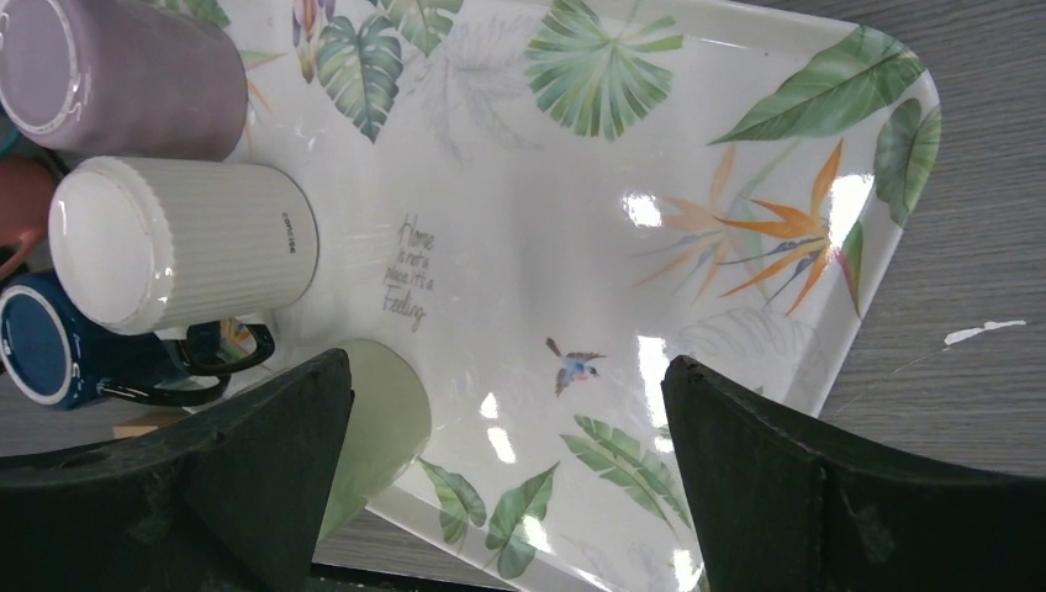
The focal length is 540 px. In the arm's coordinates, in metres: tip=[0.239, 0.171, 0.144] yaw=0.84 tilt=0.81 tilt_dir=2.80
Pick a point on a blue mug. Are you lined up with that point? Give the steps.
Blue mug: at (78, 364)
Spot straight below the gripper: (604, 305)
Error right in the image ≈ -0.272 m
Error up in the image ≈ -0.035 m
Image right, in the arm's axes = (cos(yaw), sin(yaw)) = (cos(0.84), sin(0.84)) = (0.667, 0.745)
Image up, in the arm's axes = (-sin(yaw), cos(yaw)) = (-0.745, 0.667)
Move = error right × image right + error up × image up = -0.272 × (0.667, 0.745) + (-0.035) × (-0.745, 0.667) = (-0.155, -0.226) m
New position = tip + move = (0.239, 0.171) + (-0.155, -0.226) = (0.084, -0.055) m
Distance to move = √((-0.155)² + (-0.226)²) = 0.274 m
Lined up (within 0.02 m)? 0.274 ≥ 0.02, so no
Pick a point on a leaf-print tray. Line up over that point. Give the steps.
Leaf-print tray: at (612, 178)
Spot straight below the gripper: (604, 305)
Error right in the image ≈ 0.003 m
Error up in the image ≈ 0.062 m
Image right, in the arm's axes = (cos(yaw), sin(yaw)) = (cos(0.84), sin(0.84)) = (0.667, 0.745)
Image up, in the arm's axes = (-sin(yaw), cos(yaw)) = (-0.745, 0.667)
Move = error right × image right + error up × image up = 0.003 × (0.667, 0.745) + 0.062 × (-0.745, 0.667) = (-0.044, 0.044) m
New position = tip + move = (0.239, 0.171) + (-0.044, 0.044) = (0.195, 0.215) m
Distance to move = √((-0.044)² + 0.044²) = 0.062 m
Lined up already (within 0.02 m)? 0.062 ≥ 0.02, so no
